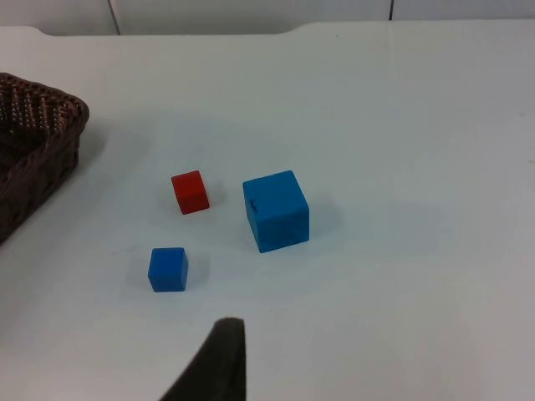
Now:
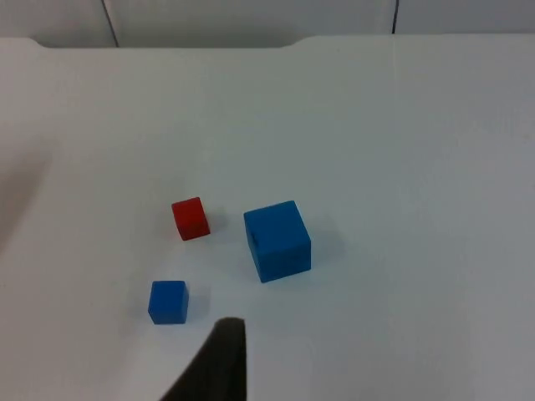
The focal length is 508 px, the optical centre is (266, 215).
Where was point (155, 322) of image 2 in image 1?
[154, 290]
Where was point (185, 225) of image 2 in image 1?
[184, 197]
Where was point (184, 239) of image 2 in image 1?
[184, 213]
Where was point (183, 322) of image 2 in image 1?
[183, 289]
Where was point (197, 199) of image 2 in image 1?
[197, 172]
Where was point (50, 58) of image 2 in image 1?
[53, 46]
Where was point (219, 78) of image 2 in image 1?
[219, 63]
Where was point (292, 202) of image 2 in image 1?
[290, 172]
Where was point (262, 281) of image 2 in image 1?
[261, 251]
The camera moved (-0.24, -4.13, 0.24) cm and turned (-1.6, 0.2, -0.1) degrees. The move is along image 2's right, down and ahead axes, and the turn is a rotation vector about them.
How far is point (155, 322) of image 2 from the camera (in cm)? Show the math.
Same point in image 1: (154, 290)
Lens distortion: small
Without the rotation = (154, 290) rotated by (1.6, -0.2, 0.1) degrees = (152, 275)
Parallax in y = 275 − 322 = -47 px
Pixels from centre = 275 − 215 = 60 px
Depth = (focal length × move down − pixels from centre × move ahead) ÷ parallax = (508 × (-4.13) − 60 × 0.24) ÷ (-47) = (-2098.04 − 14.4) ÷ (-47) = -2112.44 ÷ (-47) = 44.9 cm
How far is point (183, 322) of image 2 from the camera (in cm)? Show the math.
Same point in image 1: (183, 289)
Lens distortion: small
Without the rotation = (183, 289) rotated by (1.6, -0.2, 0.1) degrees = (181, 274)
Parallax in y = 274 − 322 = -48 px
Pixels from centre = 274 − 215 = 59 px
Depth = (focal length × move down − pixels from centre × move ahead) ÷ parallax = (508 × (-4.13) − 59 × 0.24) ÷ (-48) = (-2098.04 − 14.16) ÷ (-48) = -2112.2 ÷ (-48) = 44.0 cm
